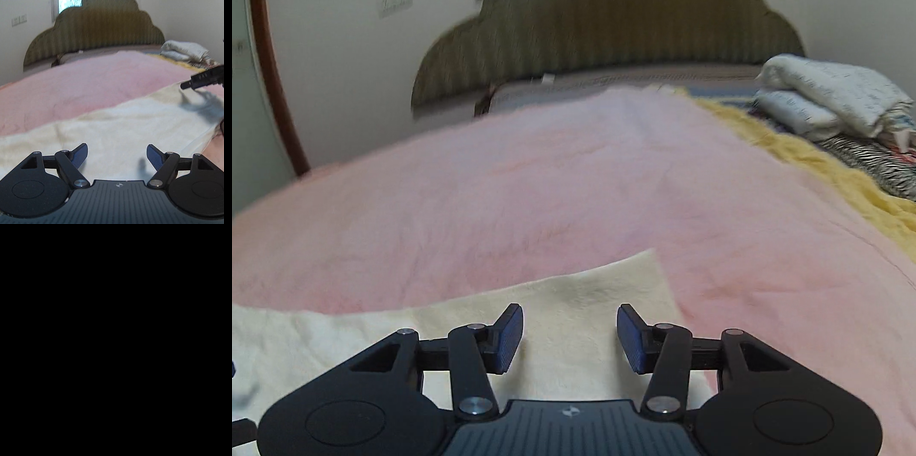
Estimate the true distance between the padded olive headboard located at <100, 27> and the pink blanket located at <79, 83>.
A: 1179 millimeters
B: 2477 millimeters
A
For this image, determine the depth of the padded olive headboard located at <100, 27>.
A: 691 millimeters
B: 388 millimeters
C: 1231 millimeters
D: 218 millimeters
C
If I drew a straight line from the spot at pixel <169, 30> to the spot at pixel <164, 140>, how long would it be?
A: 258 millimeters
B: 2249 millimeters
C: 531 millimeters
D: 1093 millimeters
B
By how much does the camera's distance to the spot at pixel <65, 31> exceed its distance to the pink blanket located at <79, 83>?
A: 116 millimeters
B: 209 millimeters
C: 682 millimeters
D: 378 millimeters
C
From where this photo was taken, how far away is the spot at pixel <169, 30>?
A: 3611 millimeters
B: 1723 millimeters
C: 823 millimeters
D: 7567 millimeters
B
